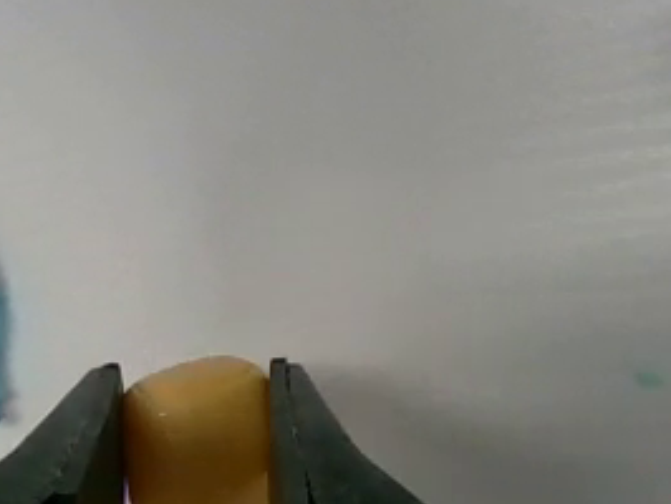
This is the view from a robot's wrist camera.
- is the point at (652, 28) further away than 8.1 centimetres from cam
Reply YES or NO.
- YES
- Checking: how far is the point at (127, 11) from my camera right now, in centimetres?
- 19.0 centimetres
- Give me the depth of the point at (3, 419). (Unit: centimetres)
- 21.6 centimetres
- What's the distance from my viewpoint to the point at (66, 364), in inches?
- 8.2 inches
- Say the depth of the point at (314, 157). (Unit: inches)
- 7.1 inches
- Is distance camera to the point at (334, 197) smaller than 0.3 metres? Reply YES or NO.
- YES
